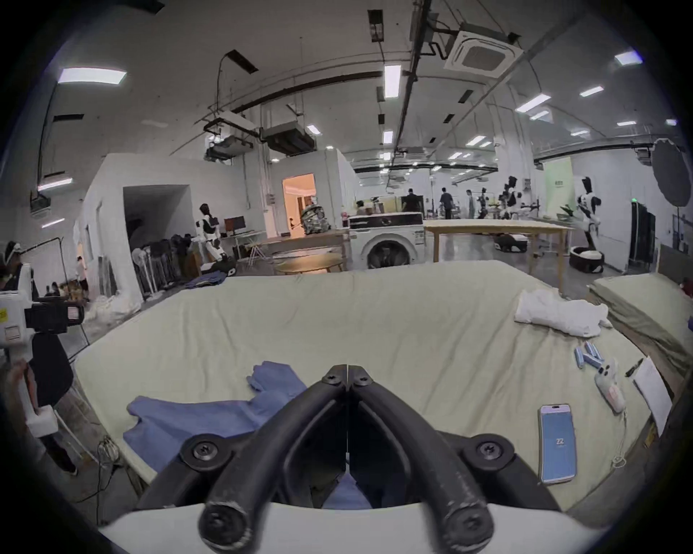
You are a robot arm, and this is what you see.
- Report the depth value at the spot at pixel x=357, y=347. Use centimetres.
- Estimated at 49.1 centimetres.
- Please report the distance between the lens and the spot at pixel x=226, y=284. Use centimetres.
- Close to 111.9 centimetres.
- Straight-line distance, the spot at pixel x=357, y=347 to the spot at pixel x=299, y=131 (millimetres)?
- About 5942 millimetres apart.
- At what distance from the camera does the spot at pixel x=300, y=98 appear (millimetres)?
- Looks like 5148 millimetres.
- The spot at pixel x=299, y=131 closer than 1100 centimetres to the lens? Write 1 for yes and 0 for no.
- 1
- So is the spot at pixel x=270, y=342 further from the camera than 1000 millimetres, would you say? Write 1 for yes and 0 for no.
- 0
